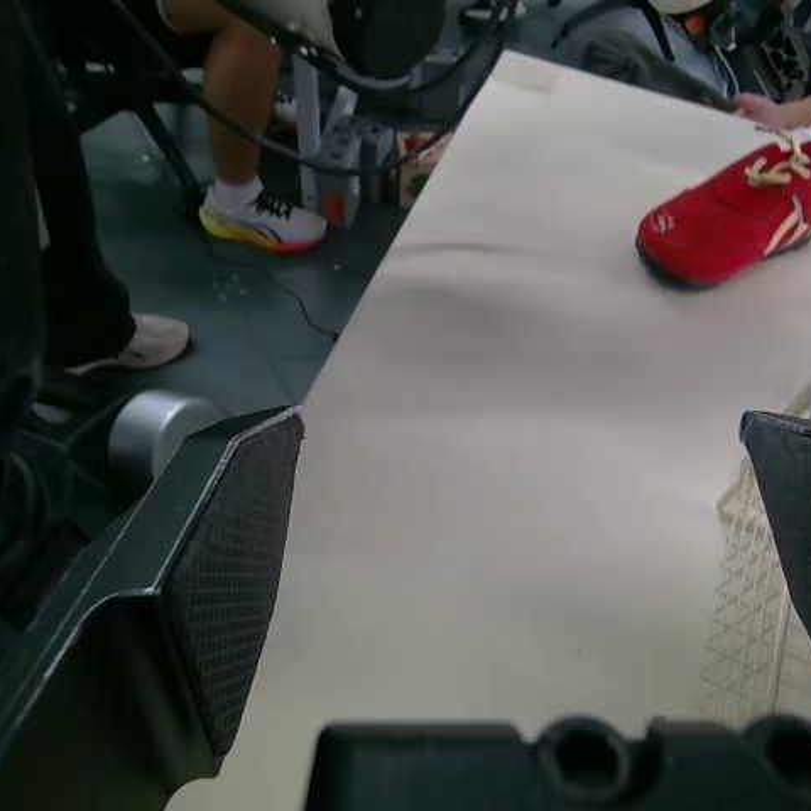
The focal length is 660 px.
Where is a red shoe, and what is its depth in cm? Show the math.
Position in the image: (759, 210)
Edge pixels: (723, 171), (773, 255)
Size in the image = √((773 − 723)² + (255 − 171)²) = 98 px
Actual size ≈ 6.6 cm
Depth = focal length × actual size ÷ size in the image = 660 × 6.6 ÷ 98 = 44.4 cm
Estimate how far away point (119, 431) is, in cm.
42.5
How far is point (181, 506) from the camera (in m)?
0.07
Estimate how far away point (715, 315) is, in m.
0.42
